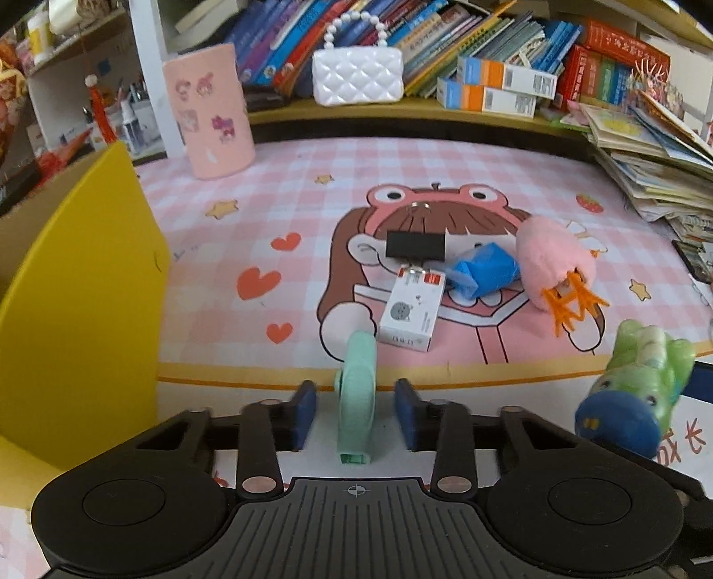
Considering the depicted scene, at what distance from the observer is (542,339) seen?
0.188m

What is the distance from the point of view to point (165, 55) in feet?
1.030

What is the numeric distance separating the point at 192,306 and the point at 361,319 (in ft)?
0.396

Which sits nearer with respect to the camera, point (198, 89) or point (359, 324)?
point (359, 324)

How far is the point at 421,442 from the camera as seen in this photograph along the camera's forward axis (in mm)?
96

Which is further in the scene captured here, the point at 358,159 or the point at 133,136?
the point at 133,136

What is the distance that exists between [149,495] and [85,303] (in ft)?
0.368

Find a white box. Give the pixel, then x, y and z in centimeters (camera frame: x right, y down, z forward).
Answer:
(412,310), at (3.1, 0.2, 18.8)

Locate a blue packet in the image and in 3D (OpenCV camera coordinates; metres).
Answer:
(486,267), at (0.079, -0.024, 0.196)

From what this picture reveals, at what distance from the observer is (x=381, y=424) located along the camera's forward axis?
0.523ft

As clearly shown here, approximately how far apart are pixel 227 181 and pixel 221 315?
8.31 inches

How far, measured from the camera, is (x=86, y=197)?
12.3 cm

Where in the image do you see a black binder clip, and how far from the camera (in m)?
[415, 245], 0.217 m

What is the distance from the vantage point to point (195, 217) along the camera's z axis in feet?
0.971

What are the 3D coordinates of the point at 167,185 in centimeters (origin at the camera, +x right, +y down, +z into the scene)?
(-24.9, -15.8, 36.0)

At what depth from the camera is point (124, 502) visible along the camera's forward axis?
1.77 inches

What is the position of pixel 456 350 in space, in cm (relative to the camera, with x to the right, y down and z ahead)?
(5.6, 2.5, 18.7)

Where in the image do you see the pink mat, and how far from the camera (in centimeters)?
[268,214], 28.8 centimeters

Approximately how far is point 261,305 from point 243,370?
0.050 metres

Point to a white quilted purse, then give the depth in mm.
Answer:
(357, 76), 363 mm

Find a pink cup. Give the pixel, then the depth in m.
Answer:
(210,112), 0.289 m

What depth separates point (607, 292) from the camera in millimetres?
212

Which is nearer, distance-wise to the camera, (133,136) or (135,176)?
(135,176)
